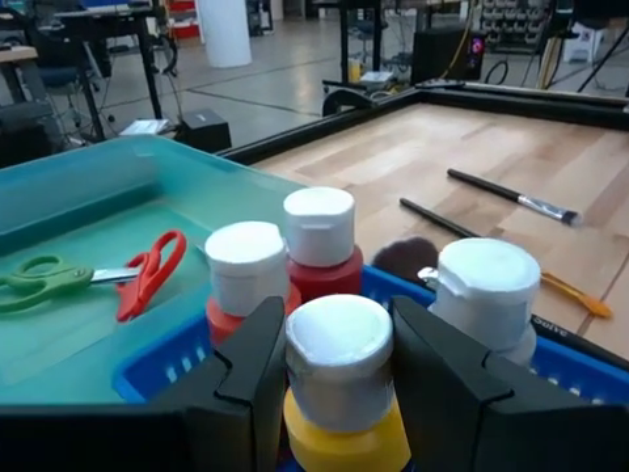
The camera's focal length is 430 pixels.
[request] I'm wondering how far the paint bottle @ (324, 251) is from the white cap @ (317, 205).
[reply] Close to 17 millimeters.
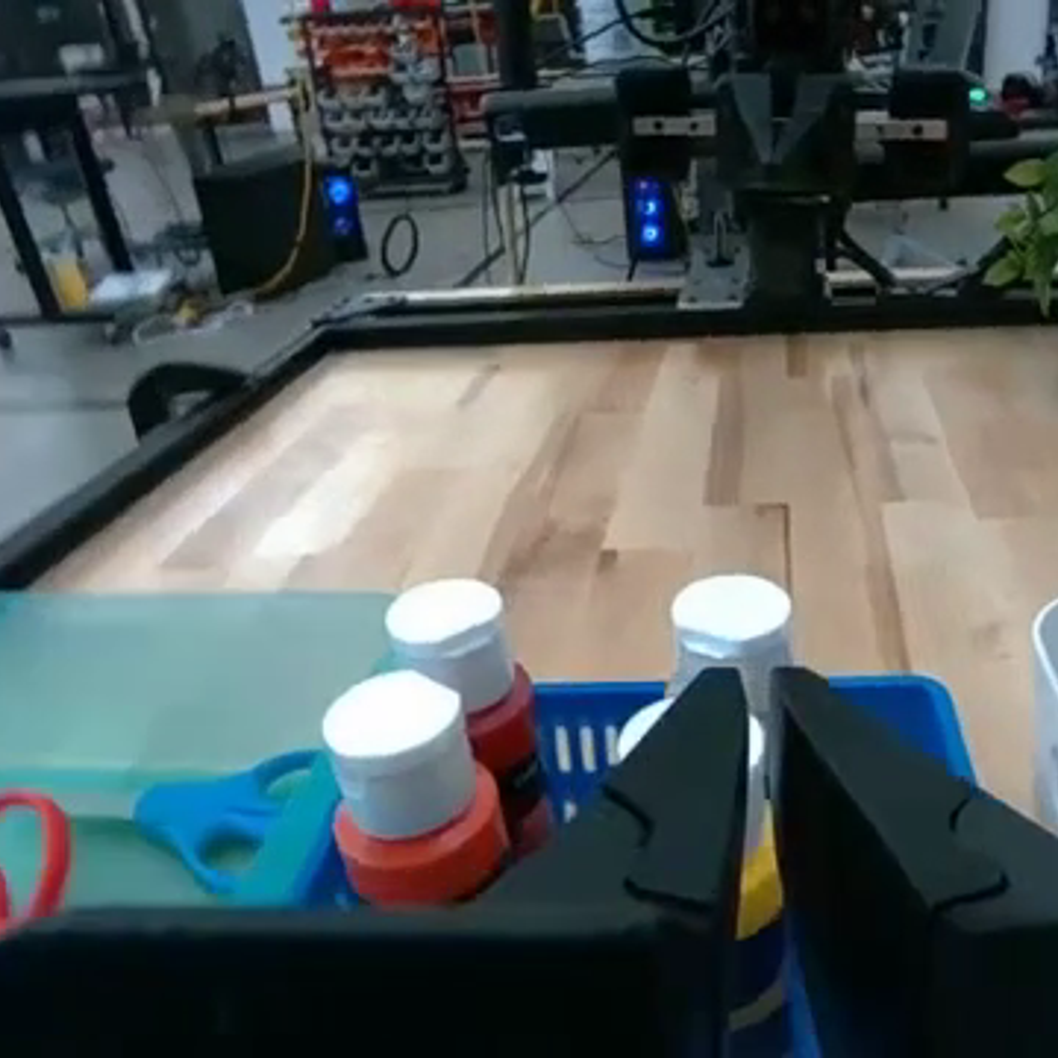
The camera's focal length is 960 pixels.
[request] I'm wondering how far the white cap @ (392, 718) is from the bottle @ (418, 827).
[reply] Close to 21 millimeters.
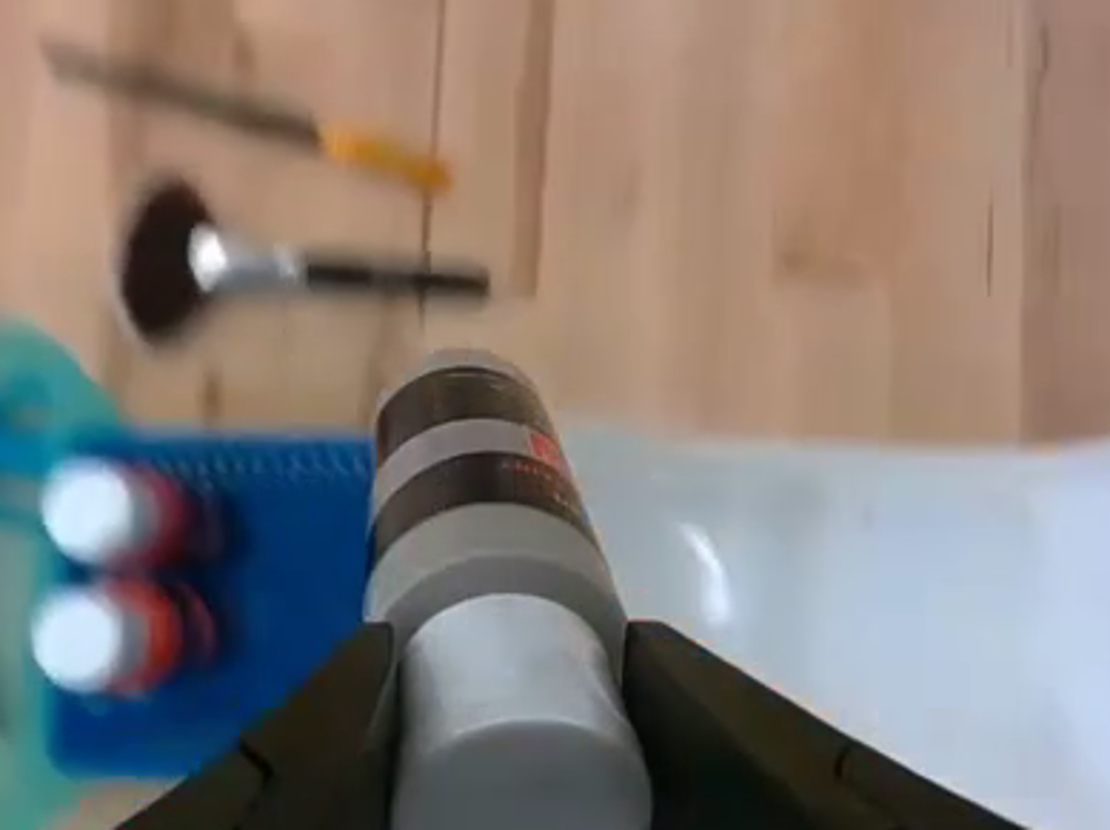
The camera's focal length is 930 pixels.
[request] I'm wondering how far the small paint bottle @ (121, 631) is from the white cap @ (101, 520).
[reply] Close to 32 millimeters.
